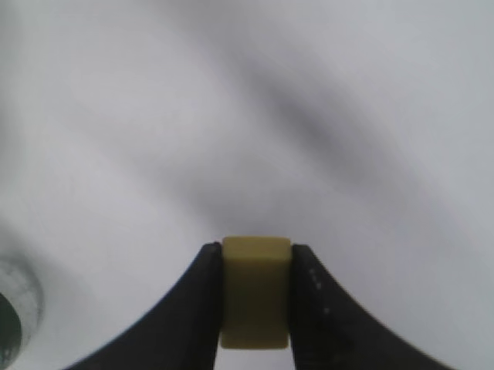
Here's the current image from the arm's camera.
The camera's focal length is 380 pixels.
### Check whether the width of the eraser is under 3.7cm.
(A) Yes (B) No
A

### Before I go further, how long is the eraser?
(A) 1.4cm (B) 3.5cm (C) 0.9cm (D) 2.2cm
B

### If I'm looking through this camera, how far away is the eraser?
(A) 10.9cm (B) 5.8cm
A

